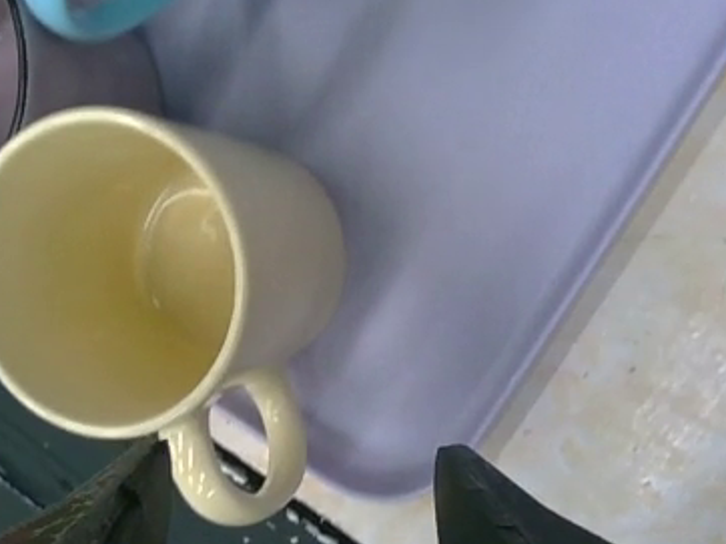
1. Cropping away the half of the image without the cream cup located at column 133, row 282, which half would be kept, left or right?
left
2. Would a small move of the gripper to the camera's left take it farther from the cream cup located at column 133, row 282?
no
